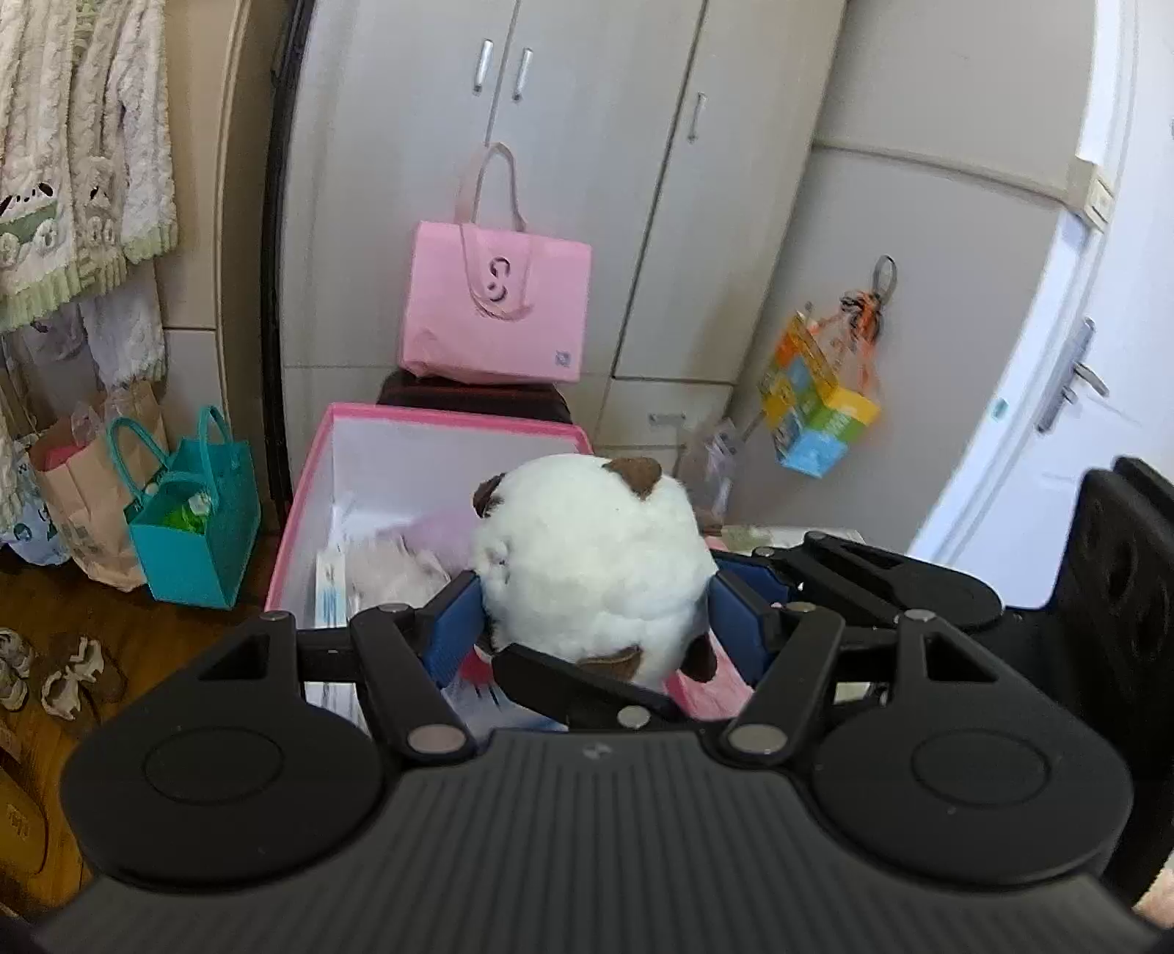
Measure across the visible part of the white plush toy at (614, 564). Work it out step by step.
Real span ~ 6.0 cm
Edge pixels: (476, 529), (707, 588)
Span in the image = sqrt((707 - 476)**2 + (588 - 529)**2) = 238 px
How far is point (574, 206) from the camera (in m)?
0.955
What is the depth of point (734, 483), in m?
1.342
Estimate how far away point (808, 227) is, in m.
1.097
